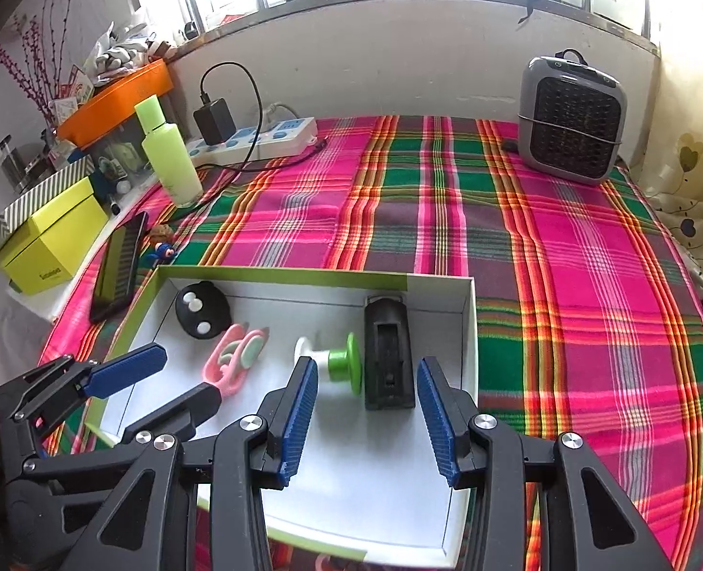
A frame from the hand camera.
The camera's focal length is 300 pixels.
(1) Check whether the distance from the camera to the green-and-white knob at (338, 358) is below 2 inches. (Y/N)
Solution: N
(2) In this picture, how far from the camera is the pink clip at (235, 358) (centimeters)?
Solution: 17 centimeters
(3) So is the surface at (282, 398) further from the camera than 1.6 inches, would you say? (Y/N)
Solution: Y
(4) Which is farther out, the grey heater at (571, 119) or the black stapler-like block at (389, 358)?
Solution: the grey heater
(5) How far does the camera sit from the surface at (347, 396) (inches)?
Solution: 6 inches
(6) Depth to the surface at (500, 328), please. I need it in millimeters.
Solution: 171 millimeters
